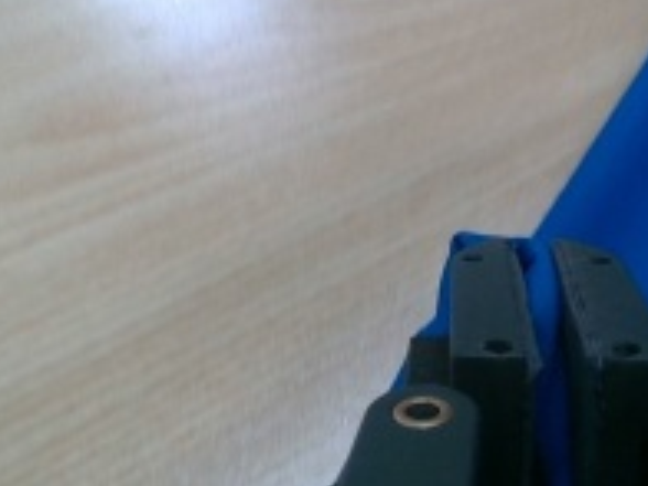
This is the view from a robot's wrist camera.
**How far is the spot at pixel (x=38, y=378) away from the spot at pixel (x=600, y=464) in metres?**
0.099 meters

**From the camera, how far is the spot at pixel (x=401, y=31) in metres?**
0.171 meters

**Need depth of the spot at pixel (x=57, y=140) from the camera. Report lengths in metres.**
0.166 meters

**Looking at this photo, is the spot at pixel (x=262, y=209) or the spot at pixel (x=44, y=90) farther from where the picture was taken?**
The spot at pixel (x=44, y=90)

**Give me the depth of the spot at pixel (x=38, y=378). Report lengths in metres.**
0.133 meters

